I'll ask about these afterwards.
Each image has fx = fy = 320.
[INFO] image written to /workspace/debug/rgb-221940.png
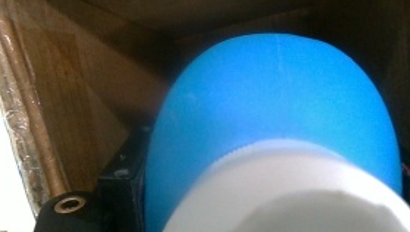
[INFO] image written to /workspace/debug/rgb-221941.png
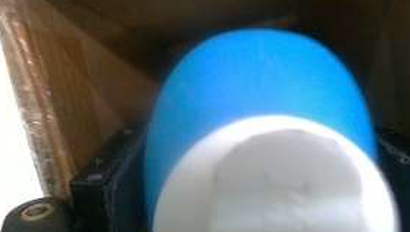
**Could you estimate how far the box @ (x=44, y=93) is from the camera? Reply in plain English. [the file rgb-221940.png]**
About 7.7 centimeters.

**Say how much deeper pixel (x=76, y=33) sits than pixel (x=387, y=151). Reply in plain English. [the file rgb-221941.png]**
Estimated 2.2 centimeters.

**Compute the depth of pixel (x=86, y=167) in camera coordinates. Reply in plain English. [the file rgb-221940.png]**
Somewhere near 8.0 centimeters.

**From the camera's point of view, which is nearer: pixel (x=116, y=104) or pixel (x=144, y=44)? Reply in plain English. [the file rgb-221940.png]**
Pixel (x=116, y=104), I think.

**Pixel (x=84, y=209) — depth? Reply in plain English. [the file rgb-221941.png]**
It's roughly 6.6 centimeters from the lens.

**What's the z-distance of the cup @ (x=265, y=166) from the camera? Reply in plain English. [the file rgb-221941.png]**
Close to 5.7 centimeters.

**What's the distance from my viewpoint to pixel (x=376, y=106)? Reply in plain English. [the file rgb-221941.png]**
Roughly 10.5 centimeters.

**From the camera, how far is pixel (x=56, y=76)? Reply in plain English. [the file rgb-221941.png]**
About 8.3 centimeters from the camera.

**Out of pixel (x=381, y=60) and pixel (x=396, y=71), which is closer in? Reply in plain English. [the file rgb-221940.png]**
The nearer one is pixel (x=396, y=71).

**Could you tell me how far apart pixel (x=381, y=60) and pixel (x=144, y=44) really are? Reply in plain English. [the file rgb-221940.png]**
roughly 9.8 centimeters

